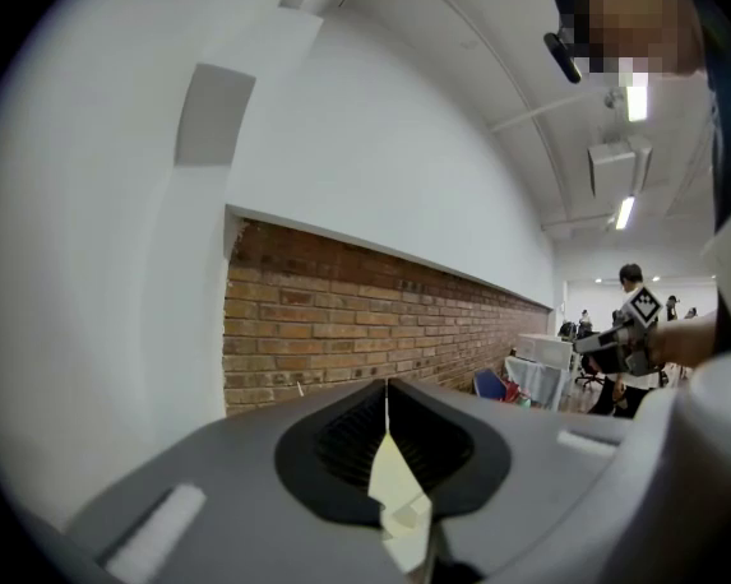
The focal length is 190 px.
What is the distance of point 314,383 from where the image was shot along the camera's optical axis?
68.8 cm

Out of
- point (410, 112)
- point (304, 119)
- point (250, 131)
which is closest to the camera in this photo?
point (250, 131)

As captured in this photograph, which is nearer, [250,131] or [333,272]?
[250,131]

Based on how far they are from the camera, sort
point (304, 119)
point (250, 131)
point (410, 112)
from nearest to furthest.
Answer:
point (250, 131)
point (304, 119)
point (410, 112)

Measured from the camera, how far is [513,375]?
5.050ft

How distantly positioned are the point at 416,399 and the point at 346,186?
652 millimetres

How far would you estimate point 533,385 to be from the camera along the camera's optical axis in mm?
1339

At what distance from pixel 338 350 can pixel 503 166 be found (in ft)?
7.351

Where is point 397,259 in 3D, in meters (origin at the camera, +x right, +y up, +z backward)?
(0.153, 0.157, -0.902)

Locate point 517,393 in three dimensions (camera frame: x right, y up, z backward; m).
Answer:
(1.456, -1.004, -1.412)

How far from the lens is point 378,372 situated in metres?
0.842

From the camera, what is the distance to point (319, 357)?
70.1 centimetres

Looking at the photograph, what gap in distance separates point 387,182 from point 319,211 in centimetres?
31.1

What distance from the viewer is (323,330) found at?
713 mm

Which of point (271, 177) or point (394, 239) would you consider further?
point (394, 239)

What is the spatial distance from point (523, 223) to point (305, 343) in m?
2.476

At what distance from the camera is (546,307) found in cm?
279.2

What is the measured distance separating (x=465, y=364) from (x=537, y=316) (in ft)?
8.813

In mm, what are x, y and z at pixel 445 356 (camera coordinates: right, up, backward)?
(501, -410, -1109)

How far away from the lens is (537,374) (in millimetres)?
1327

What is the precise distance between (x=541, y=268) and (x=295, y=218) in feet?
11.048

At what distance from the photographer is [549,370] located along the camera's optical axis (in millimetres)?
1235
